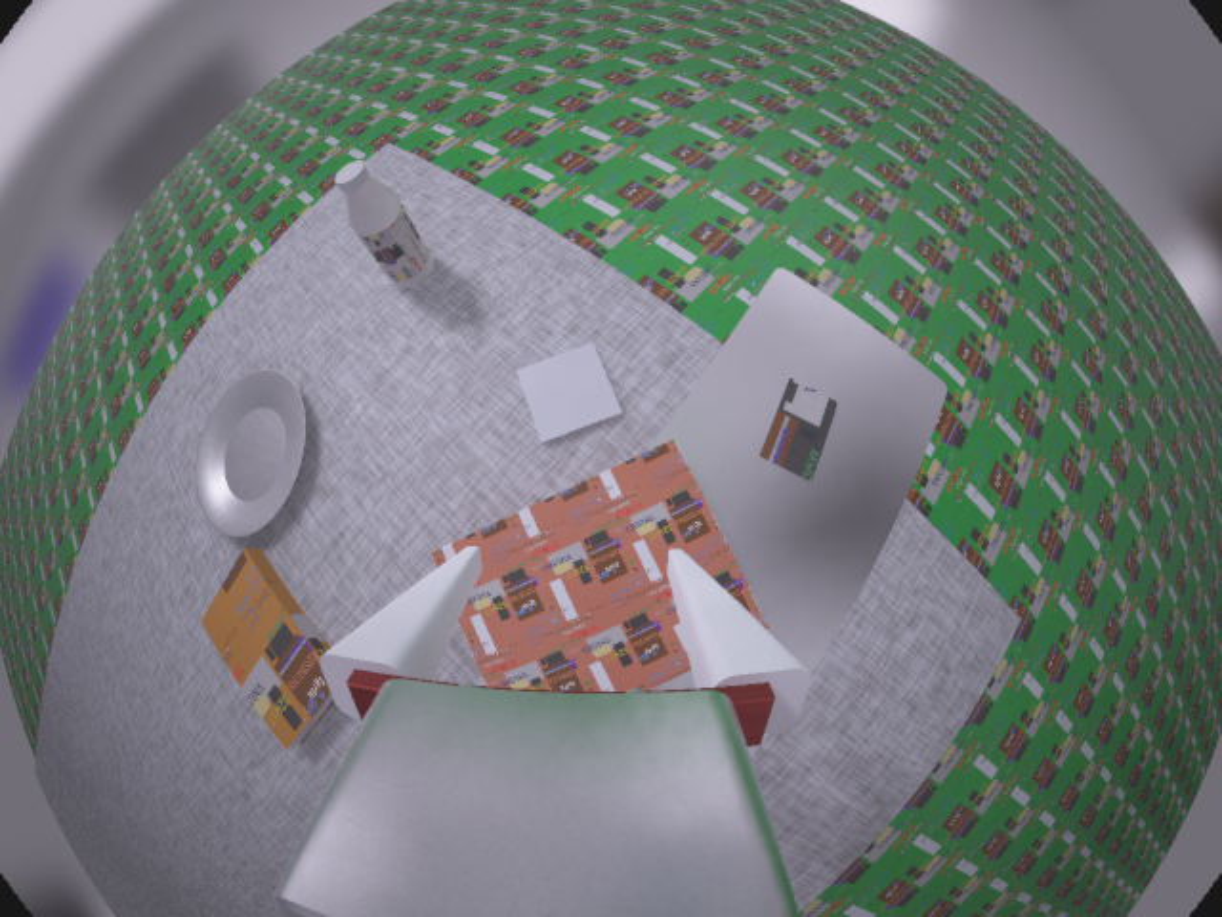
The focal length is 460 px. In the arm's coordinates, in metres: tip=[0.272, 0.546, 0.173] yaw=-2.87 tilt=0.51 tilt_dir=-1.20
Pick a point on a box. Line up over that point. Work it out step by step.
Box: pixel (594, 581)
Going straight down, the gripper lands at: (602, 567)
Offset right in the picture ≈ -0.005 m
Offset up in the picture ≈ -0.012 m
Picture right, in the arm's axes = (cos(yaw), sin(yaw)) = (cos(-2.87), sin(-2.87)) = (-0.963, -0.268)
Picture up, in the arm's axes = (-sin(yaw), cos(yaw)) = (0.268, -0.963)
Move = offset right * picture right + offset up * picture up = -0.005 * (-0.963, -0.268) + (-0.012) * (0.268, -0.963) = (0.002, 0.013) m
Target = tip + move = (0.272, 0.546) + (0.002, 0.013) = (0.274, 0.559) m
Length of the move = sqrt(0.002^2 + 0.013^2) = 0.013 m
Already lined up (within 0.02 m)? 0.013 < 0.02, so yes
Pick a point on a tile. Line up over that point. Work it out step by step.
Tile: pixel (568, 392)
Going straight down, the gripper lands at: (602, 567)
Offset right in the picture ≈ -0.032 m
Offset up in the picture ≈ 0.152 m
Picture right, in the arm's axes = (cos(yaw), sin(yaw)) = (cos(-2.87), sin(-2.87)) = (-0.963, -0.268)
Picture up, in the arm's axes = (-sin(yaw), cos(yaw)) = (0.268, -0.963)
Move = offset right * picture right + offset up * picture up = -0.032 * (-0.963, -0.268) + 0.152 * (0.268, -0.963) = (0.072, -0.138) m
Target = tip + move = (0.272, 0.546) + (0.072, -0.138) = (0.344, 0.408) m
Length of the move = sqrt(0.072^2 + (-0.138)^2) = 0.156 m
Already lined up (within 0.02 m)? 0.156 >= 0.02, so no
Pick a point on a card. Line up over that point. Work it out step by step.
Card: pixel (799, 430)
Going straight down, the gripper lands at: (602, 567)
Offset right in the picture ≈ 0.178 m
Offset up in the picture ≈ 0.117 m
Picture right, in the arm's axes = (cos(yaw), sin(yaw)) = (cos(-2.87), sin(-2.87)) = (-0.963, -0.268)
Picture up, in the arm's axes = (-sin(yaw), cos(yaw)) = (0.268, -0.963)
Move = offset right * picture right + offset up * picture up = 0.178 * (-0.963, -0.268) + 0.117 * (0.268, -0.963) = (-0.140, -0.160) m
Target = tip + move = (0.272, 0.546) + (-0.140, -0.160) = (0.132, 0.386) m
Length of the move = sqrt((-0.140)^2 + (-0.160)^2) = 0.213 m
Already lined up (within 0.02 m)? 0.213 >= 0.02, so no
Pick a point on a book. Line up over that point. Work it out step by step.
Book: pixel (270, 648)
Going straight down, the gripper lands at: (602, 567)
Offset right in the picture ≈ -0.325 m
Offset up in the picture ≈ -0.102 m
Picture right, in the arm's axes = (cos(yaw), sin(yaw)) = (cos(-2.87), sin(-2.87)) = (-0.963, -0.268)
Picture up, in the arm's axes = (-sin(yaw), cos(yaw)) = (0.268, -0.963)
Move = offset right * picture right + offset up * picture up = -0.325 * (-0.963, -0.268) + (-0.102) * (0.268, -0.963) = (0.286, 0.185) m
Target = tip + move = (0.272, 0.546) + (0.286, 0.185) = (0.558, 0.731) m
Length of the move = sqrt(0.286^2 + 0.185^2) = 0.341 m
Already lined up (within 0.02 m)? 0.341 >= 0.02, so no
